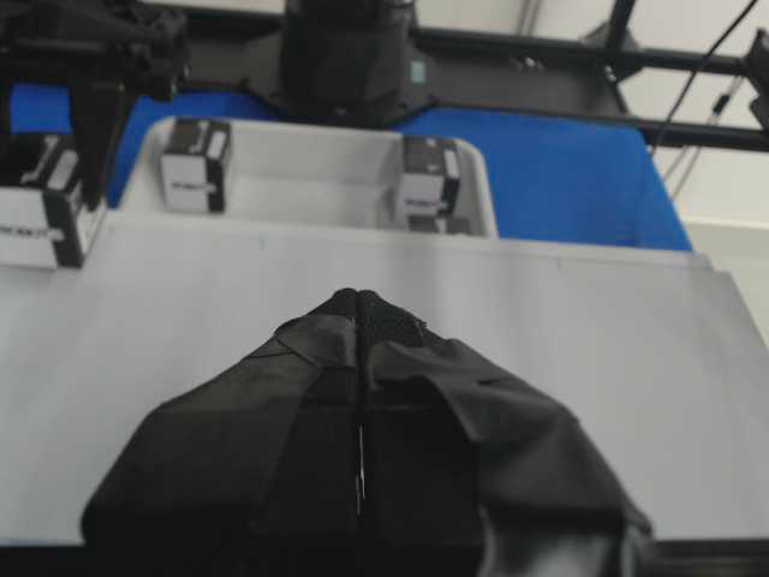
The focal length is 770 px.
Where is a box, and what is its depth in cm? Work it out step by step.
Pixel: (196, 161)
Endpoints: (161, 164), (230, 167)
Apparent size = sqrt((230 - 161)**2 + (167 - 164)**2) = 69 px
Real size ~ 5.3 cm
Depth = focal length * real size / apparent size = 770 * 5.3 / 69 = 59.1 cm
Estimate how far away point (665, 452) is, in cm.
41.0
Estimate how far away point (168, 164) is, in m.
0.587
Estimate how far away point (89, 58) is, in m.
0.381
